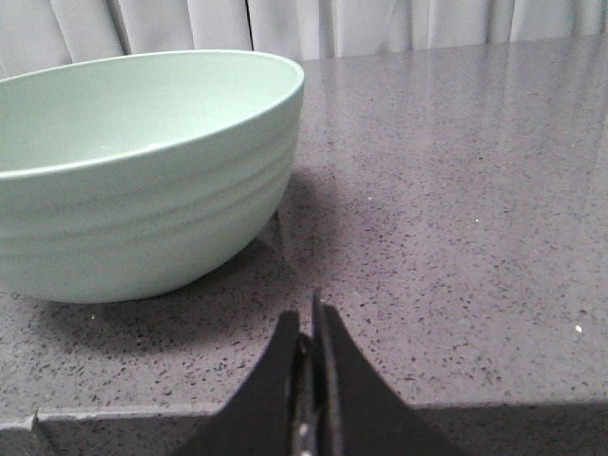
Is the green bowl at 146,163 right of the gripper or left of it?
Left, as far as I can tell.

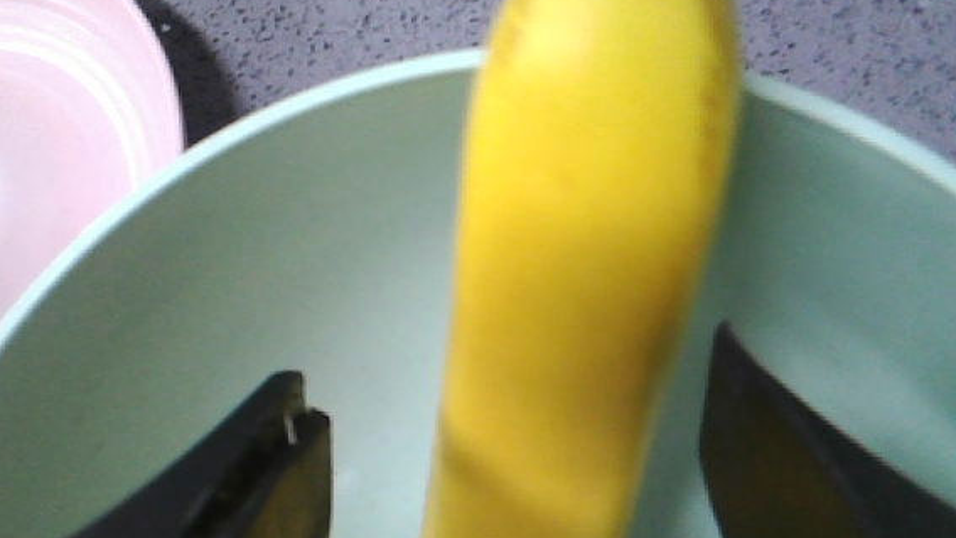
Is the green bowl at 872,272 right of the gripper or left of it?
Right, as far as I can tell.

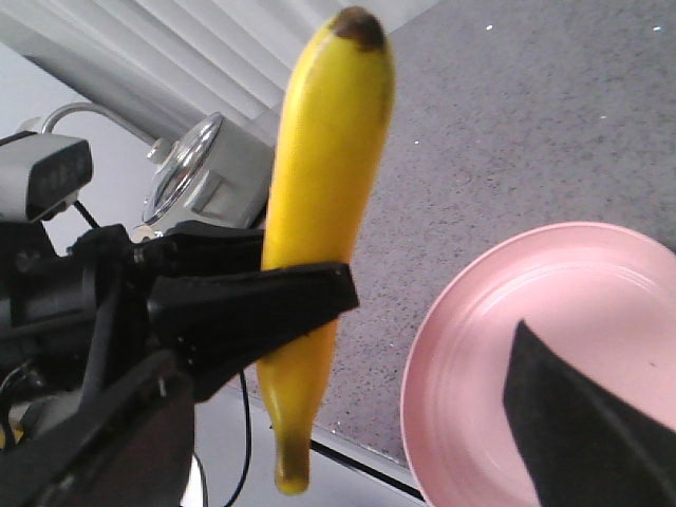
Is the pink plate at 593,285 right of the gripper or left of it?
Right, as far as I can tell.

